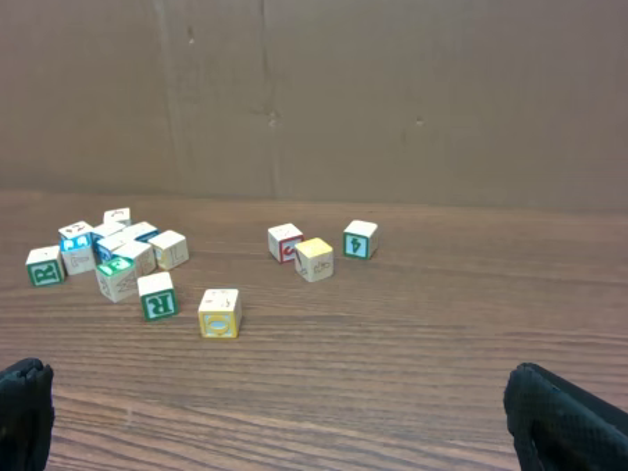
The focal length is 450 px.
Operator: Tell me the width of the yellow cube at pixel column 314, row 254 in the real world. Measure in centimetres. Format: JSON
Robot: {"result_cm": 4}
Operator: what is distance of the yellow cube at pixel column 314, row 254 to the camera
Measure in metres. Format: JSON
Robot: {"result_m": 0.44}
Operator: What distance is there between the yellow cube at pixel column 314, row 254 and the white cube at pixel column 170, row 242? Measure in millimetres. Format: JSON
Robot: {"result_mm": 159}
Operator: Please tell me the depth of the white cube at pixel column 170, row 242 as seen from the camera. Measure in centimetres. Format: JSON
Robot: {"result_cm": 48}
